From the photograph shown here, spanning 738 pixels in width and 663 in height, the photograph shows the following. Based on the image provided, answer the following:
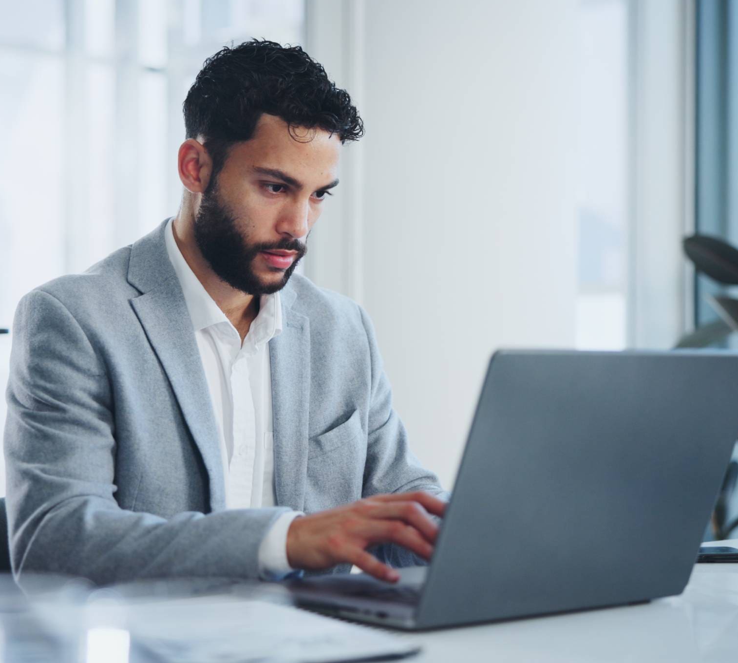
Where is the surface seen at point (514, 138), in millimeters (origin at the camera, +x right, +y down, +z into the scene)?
(515, -684, 3219)

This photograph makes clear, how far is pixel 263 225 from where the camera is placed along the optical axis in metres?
1.53

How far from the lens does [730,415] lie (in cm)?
93

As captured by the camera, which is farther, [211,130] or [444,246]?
[444,246]

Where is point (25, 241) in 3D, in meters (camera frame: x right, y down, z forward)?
(-1.00, -0.26, 2.65)

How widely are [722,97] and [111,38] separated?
101 inches

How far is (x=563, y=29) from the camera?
332 cm

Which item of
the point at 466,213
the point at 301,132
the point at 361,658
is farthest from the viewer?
the point at 466,213

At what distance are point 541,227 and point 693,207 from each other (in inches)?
43.1

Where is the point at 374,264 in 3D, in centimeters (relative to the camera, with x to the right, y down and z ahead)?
(2, -22, 302)

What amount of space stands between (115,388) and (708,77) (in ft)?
11.2

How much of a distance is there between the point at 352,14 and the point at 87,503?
2271mm

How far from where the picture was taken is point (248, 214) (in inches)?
60.1

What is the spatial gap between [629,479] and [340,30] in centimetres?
243

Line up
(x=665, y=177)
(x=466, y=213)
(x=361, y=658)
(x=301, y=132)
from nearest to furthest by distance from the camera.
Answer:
(x=361, y=658) < (x=301, y=132) < (x=466, y=213) < (x=665, y=177)

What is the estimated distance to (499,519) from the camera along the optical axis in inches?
30.8

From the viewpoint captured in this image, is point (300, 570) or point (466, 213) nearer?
point (300, 570)

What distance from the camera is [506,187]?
3201 millimetres

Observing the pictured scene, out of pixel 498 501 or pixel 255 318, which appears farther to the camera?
pixel 255 318

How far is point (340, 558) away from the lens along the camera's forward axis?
3.02 ft

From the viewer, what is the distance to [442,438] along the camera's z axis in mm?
3105

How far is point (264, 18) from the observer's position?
301cm

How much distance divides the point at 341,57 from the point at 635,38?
171 cm
